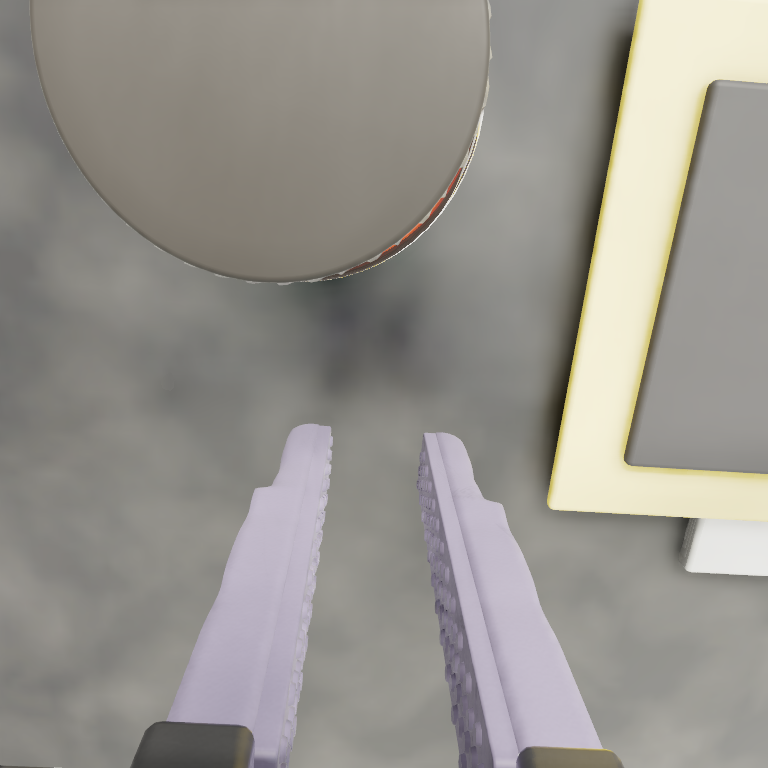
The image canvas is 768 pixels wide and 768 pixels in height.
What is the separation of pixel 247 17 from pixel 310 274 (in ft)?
0.105

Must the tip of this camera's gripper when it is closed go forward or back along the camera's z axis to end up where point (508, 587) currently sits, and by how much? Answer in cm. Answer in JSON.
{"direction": "back", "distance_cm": 6.6}

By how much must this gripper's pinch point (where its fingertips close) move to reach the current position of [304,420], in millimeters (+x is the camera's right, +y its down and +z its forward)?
(-24, -8, 31)

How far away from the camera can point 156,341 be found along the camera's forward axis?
189 millimetres

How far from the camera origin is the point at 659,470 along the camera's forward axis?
19.2 cm

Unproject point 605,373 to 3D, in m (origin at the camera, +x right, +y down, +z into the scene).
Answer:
(0.067, -0.003, 0.181)

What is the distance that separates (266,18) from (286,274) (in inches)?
1.23

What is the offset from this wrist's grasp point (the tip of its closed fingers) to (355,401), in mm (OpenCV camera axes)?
(-7, -14, 30)

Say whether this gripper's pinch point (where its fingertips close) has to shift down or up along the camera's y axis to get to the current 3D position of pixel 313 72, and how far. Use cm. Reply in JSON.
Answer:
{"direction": "up", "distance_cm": 6.0}

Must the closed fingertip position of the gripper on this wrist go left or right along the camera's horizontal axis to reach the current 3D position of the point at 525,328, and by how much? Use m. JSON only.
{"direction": "right", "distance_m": 0.048}

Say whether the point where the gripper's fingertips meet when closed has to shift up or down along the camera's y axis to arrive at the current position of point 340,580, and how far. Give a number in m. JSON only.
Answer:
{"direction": "down", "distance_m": 0.052}

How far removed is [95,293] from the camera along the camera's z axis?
0.602 feet

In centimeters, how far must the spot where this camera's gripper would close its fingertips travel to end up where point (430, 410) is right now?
3.8

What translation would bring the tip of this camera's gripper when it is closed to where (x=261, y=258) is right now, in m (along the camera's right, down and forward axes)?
(-0.015, -0.038, -0.085)

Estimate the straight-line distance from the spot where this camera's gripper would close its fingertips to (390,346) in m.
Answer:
0.040

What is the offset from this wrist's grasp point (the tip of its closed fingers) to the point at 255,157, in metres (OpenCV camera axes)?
(-0.014, -0.050, -0.089)

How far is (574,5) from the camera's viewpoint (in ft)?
0.525

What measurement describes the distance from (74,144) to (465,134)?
0.051 metres

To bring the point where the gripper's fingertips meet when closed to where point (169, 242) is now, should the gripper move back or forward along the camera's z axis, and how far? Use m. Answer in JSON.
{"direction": "back", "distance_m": 0.085}

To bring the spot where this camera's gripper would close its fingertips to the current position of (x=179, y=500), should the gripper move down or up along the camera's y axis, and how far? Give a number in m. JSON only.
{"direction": "down", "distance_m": 0.020}
